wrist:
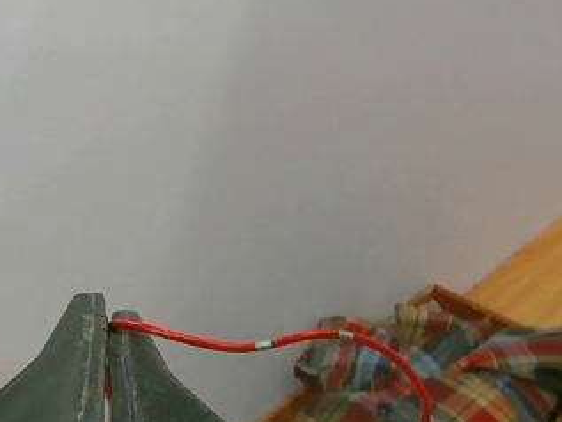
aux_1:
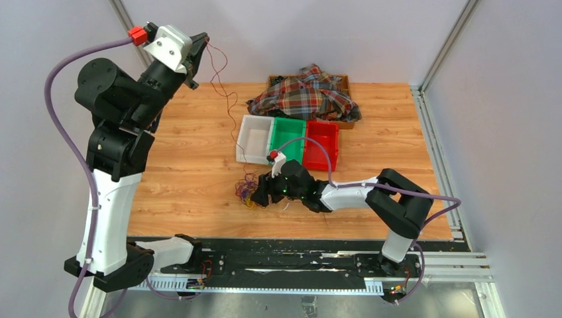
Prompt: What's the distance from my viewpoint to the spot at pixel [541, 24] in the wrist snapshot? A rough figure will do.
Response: 37in.

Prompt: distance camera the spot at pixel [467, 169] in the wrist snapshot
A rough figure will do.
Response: 37in.

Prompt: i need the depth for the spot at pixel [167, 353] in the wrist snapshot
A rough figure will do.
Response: 30in.

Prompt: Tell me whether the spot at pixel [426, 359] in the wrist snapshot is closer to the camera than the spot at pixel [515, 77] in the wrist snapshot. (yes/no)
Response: Yes.

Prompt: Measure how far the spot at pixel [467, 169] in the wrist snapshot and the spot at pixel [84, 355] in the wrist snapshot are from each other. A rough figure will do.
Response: 34in.

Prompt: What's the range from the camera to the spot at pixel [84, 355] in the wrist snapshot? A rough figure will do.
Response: 4in.

